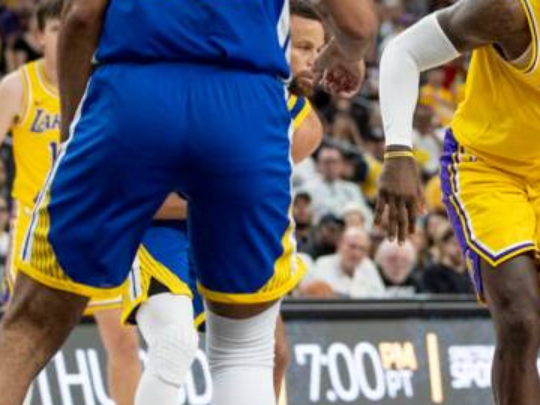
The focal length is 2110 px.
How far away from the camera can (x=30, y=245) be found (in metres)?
5.14

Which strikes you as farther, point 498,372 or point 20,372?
point 498,372

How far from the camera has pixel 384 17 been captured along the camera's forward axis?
20.7 meters

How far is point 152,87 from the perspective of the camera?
16.5 feet

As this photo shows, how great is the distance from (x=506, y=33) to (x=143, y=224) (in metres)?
2.12

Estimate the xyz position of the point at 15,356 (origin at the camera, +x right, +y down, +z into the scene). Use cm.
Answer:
(-60, 36, 508)

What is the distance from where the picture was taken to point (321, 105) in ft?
63.2

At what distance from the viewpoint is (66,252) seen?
5075 millimetres

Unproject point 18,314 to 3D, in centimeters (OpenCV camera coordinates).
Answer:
(-60, 27, 512)

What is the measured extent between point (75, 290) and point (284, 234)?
526 millimetres

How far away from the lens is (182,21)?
5026mm

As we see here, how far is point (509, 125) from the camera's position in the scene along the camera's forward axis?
7.09m

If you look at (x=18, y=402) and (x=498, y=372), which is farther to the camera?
(x=498, y=372)

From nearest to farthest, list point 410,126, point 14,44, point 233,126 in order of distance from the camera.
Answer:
1. point 233,126
2. point 410,126
3. point 14,44

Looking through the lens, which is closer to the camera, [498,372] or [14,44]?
[498,372]

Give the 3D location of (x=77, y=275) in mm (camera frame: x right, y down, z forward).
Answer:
(-459, 173, 5090)

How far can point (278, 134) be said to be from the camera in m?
5.13

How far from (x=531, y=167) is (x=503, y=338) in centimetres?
65

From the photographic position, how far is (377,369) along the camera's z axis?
14218 mm

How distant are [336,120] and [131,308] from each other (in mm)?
10493

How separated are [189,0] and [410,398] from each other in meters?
9.58

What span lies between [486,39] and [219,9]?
200 cm

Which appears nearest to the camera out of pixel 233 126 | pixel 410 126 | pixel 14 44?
pixel 233 126
